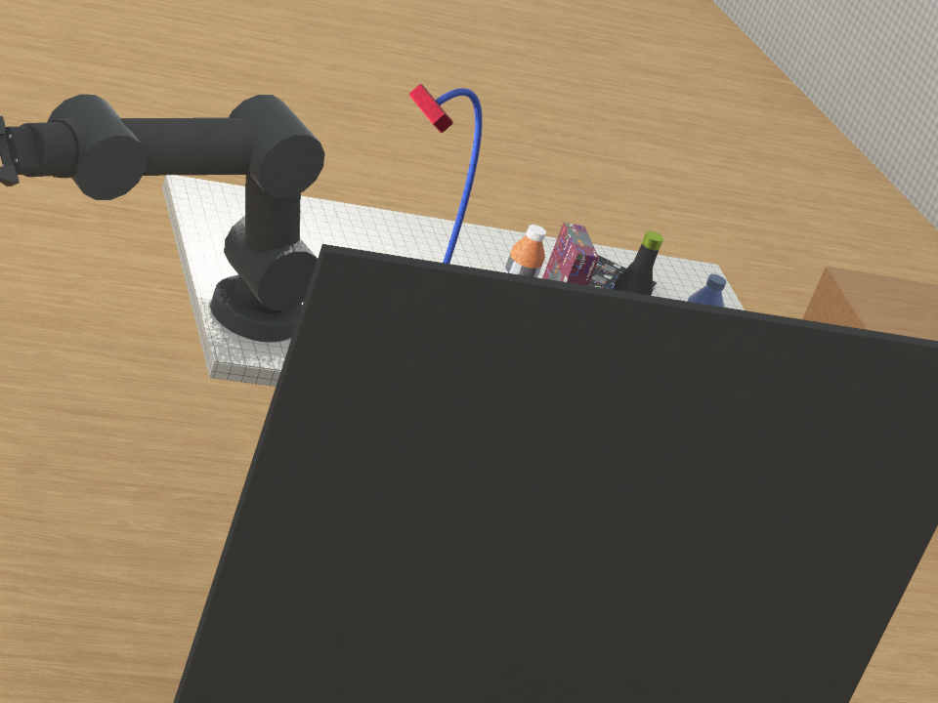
[request] How far is the spot at <925, 495> away from the spot at <545, 621>?
(A) 0.27 m (B) 0.12 m (C) 0.58 m
[reply] (C) 0.58 m
[request] How far is the spot at <15, 694> away from the spot at <687, 463>?
(A) 0.92 m (B) 2.13 m (C) 1.40 m (D) 3.24 m
[reply] (C) 1.40 m
[request] How far is the spot at <258, 310> away from the spot at <232, 139>?
(A) 0.18 m (B) 0.30 m (C) 0.53 m (D) 0.91 m
[reply] (B) 0.30 m
[request] Give the depth of the spot at <545, 621> relative to the camera.
(A) 1.42 m (B) 3.49 m (C) 2.23 m
[reply] (B) 3.49 m
[request] Which object, the spot at <15, 694> or the spot at <258, 310>, has more distance to the camera?
(A) the spot at <258, 310> (B) the spot at <15, 694>
[reply] (B) the spot at <15, 694>
[request] distance from camera to the spot at <925, 495>?
(A) 3.52 m (B) 1.97 m
[reply] (A) 3.52 m
[request] Determine whether the spot at <687, 463> is positioned at a distance of less than 2 m from the camera.
(A) Yes (B) No
[reply] (B) No
[request] Range to the spot at <165, 148>?
(A) 3.39 m (B) 11.83 m (C) 22.09 m (D) 6.33 m
[reply] (A) 3.39 m
